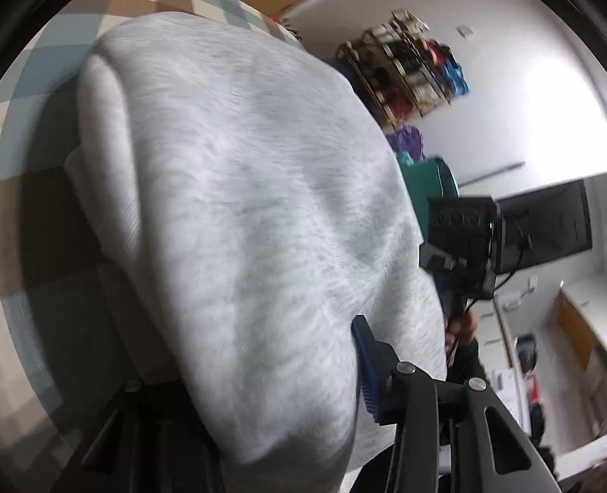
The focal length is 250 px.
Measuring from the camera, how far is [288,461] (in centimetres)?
6.6

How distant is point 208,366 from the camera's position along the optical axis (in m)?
0.061

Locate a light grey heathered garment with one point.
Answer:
(239,211)

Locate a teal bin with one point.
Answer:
(427,183)

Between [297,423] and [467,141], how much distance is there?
1637 millimetres

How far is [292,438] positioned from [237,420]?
2.3cm

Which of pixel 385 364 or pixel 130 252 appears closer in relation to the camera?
pixel 130 252

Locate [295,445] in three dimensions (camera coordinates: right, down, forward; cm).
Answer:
(-0.3, 7.2, 6.8)

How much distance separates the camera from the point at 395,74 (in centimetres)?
112.8

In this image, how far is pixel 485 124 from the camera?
1.063 m

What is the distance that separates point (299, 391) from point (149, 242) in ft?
0.223

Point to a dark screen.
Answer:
(546, 223)

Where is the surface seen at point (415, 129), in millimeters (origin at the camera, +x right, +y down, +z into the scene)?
(626, -668, 1184)

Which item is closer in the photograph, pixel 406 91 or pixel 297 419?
pixel 297 419

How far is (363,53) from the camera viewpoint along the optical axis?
1.156 meters

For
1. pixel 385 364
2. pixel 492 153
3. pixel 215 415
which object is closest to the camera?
pixel 215 415

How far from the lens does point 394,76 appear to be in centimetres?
113.3

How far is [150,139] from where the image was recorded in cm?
6.9

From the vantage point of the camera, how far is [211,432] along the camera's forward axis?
0.058 m
